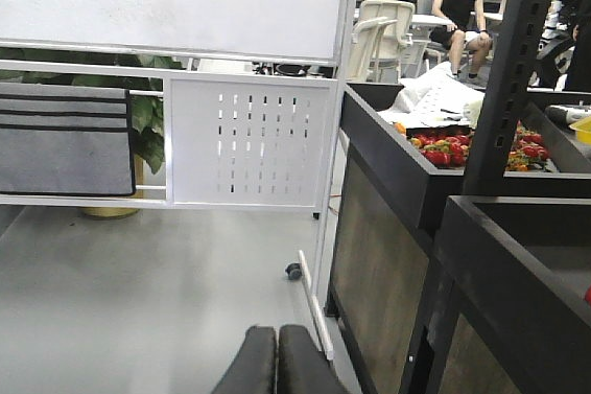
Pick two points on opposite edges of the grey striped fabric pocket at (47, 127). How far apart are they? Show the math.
Real span ≈ 29.7 cm
Edge pixels: (46, 194), (49, 86)
Span in the image = √((49 - 46)² + (194 - 86)²) = 108 px
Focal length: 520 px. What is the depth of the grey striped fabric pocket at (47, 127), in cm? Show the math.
Depth = focal length · real span / span in the image = 520 · 29.7 / 108 = 143.0 cm
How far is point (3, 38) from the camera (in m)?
1.245
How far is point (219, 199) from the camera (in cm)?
150.2
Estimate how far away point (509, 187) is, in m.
0.826
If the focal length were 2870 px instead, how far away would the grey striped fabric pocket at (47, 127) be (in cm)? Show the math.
Depth = focal length · real span / span in the image = 2870 · 29.7 / 108 = 789.2 cm
